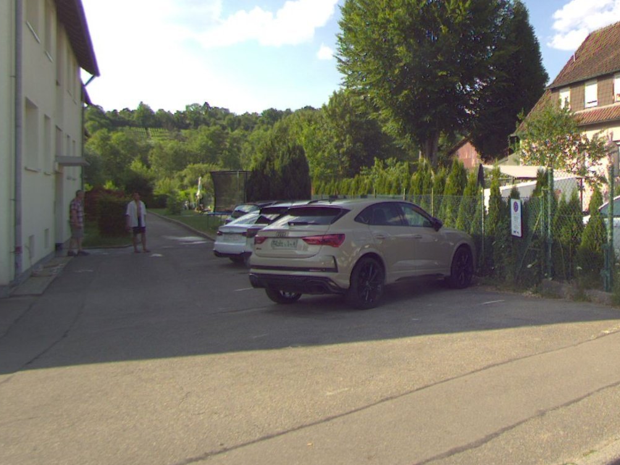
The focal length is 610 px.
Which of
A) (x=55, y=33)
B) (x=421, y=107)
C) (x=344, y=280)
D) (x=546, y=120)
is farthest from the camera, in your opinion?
(x=421, y=107)

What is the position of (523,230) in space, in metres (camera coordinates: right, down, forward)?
(3.65, -0.03, 10.10)

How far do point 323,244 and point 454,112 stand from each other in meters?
30.4

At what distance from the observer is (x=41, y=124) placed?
14776 mm

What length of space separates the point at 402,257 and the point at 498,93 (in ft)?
116

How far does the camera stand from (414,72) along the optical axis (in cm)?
3832

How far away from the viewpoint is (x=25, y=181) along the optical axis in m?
12.6

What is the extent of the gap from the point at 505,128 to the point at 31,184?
3462 cm

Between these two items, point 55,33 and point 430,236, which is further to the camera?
point 55,33

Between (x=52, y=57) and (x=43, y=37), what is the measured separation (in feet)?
1.78

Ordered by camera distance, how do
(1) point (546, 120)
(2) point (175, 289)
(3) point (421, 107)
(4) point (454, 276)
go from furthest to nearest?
1. (3) point (421, 107)
2. (1) point (546, 120)
3. (2) point (175, 289)
4. (4) point (454, 276)

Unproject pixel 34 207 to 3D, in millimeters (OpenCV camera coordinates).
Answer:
(-5691, -544, 13868)

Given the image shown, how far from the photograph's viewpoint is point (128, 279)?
13.5 m

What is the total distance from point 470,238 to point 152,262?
9.26 m

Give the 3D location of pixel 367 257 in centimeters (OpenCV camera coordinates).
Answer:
(83, 34, 862)

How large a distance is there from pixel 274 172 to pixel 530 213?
12899mm

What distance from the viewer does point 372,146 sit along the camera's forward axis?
77280 mm

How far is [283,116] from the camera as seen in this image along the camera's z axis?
7051 cm

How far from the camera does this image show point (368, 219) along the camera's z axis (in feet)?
29.2

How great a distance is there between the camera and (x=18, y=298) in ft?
36.2

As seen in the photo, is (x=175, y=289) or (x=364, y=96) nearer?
(x=175, y=289)

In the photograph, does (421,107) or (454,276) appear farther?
(421,107)

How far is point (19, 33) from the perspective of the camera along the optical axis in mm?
11753
